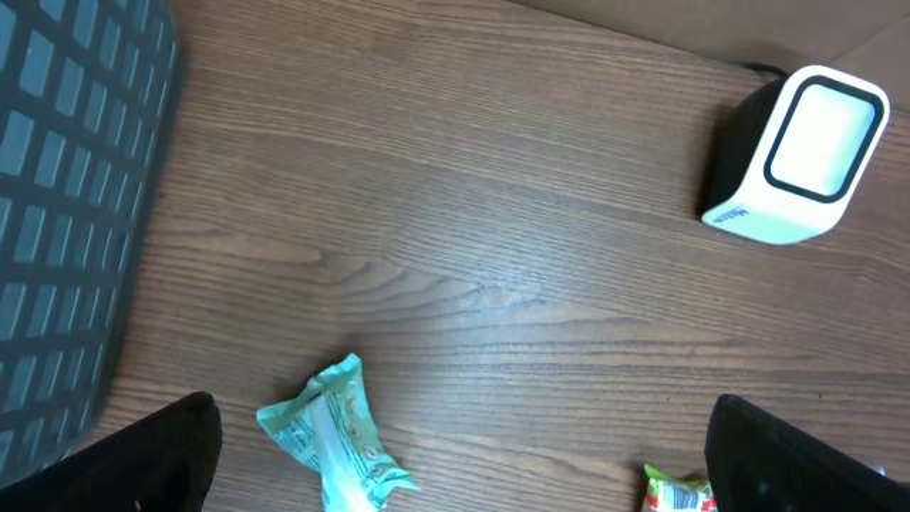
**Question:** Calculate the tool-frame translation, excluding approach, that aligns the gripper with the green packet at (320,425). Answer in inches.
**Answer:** 3.6 inches left, 6.6 inches down

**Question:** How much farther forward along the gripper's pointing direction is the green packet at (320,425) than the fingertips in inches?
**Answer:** 6.3 inches

